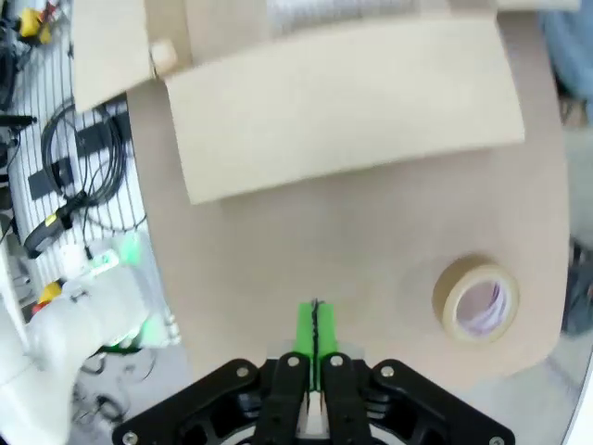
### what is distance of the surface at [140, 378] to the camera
The depth is 1270 mm.

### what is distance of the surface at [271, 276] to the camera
The depth is 423 mm.

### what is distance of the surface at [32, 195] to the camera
The depth is 593 mm.

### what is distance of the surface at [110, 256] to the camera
The depth is 582 mm.

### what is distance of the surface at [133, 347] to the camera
The depth is 640 mm.

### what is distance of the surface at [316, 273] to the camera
The depth is 416 mm.

